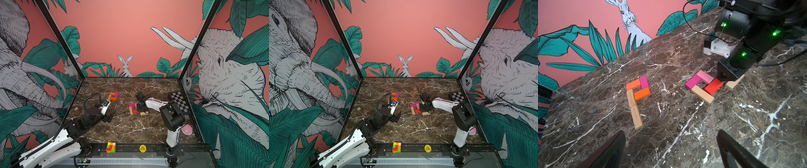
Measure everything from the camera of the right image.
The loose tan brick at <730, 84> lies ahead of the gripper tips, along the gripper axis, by 22.1 cm.
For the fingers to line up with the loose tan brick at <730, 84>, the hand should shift 20.8 cm to the right.
